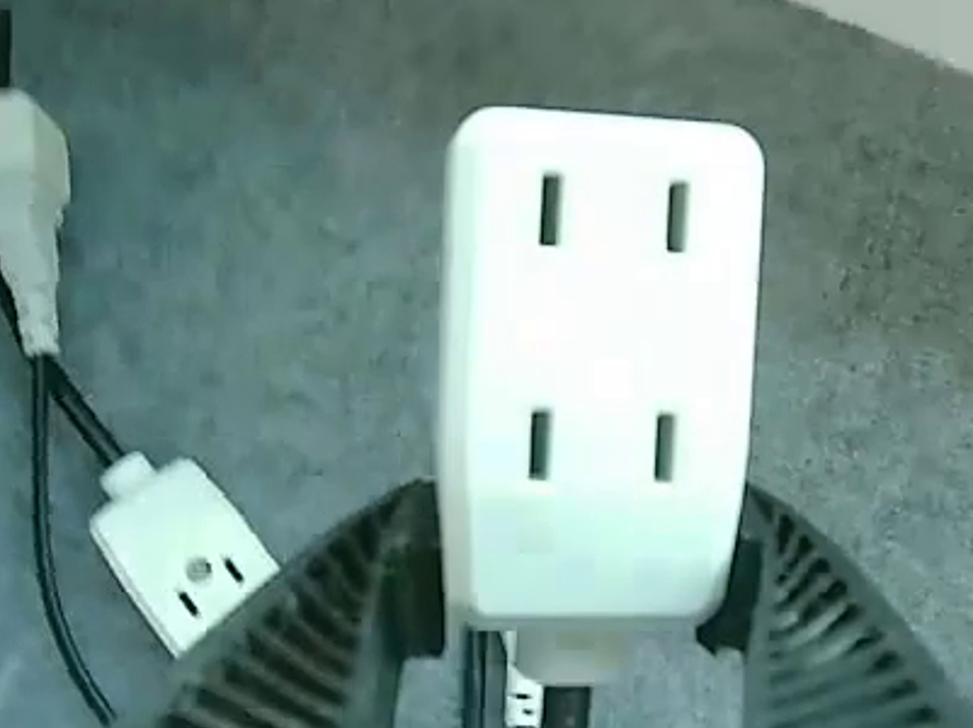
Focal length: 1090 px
To grasp the outlet block, what opening width is needed, in millimeters? Just the number.
=> 32
How long would the outlet block be if I held it up to a ruler, in millimeters? Just the number.
=> 52
